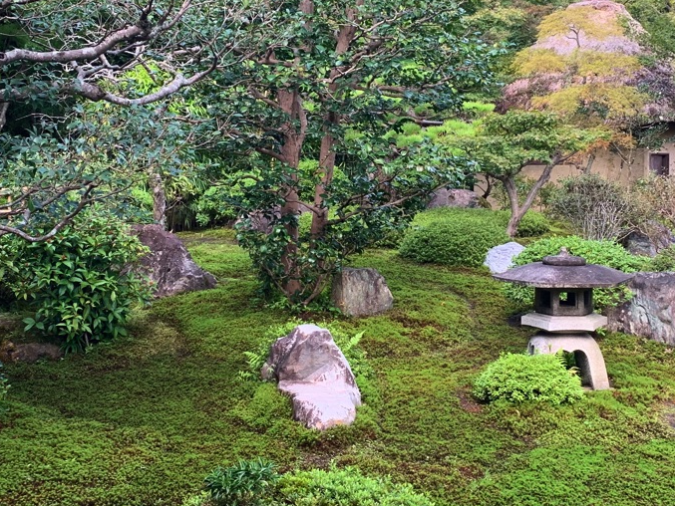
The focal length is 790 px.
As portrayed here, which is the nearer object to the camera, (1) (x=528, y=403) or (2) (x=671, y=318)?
(1) (x=528, y=403)

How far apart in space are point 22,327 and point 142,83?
9.84 ft

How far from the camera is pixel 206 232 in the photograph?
52.4 feet

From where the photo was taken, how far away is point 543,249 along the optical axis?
960 cm

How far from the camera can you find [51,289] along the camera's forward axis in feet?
26.7

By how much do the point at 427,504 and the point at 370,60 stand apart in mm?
5355

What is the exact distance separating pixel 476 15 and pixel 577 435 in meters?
9.30

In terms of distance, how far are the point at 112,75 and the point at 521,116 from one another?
7567 millimetres

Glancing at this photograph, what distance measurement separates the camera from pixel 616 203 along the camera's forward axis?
13879mm

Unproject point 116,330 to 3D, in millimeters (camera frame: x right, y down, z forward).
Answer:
(-2370, 817, 8578)

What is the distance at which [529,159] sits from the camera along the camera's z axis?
42.9 feet

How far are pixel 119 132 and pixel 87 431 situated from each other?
96.3 inches

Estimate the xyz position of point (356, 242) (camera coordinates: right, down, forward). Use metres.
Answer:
(0.23, -0.13, 9.27)

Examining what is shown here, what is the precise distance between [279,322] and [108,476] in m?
3.52

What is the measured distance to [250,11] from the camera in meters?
6.23

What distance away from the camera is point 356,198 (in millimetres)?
9163

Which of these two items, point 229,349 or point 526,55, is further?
point 526,55

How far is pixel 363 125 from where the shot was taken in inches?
373

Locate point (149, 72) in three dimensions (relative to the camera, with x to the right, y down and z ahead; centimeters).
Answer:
(-149, -144, 621)

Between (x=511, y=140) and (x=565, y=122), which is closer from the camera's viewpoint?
(x=511, y=140)

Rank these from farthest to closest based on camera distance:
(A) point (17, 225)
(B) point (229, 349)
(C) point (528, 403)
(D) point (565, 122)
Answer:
(D) point (565, 122) > (B) point (229, 349) > (C) point (528, 403) > (A) point (17, 225)

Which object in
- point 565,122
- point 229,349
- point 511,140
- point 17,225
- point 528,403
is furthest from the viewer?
point 565,122

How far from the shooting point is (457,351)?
853cm
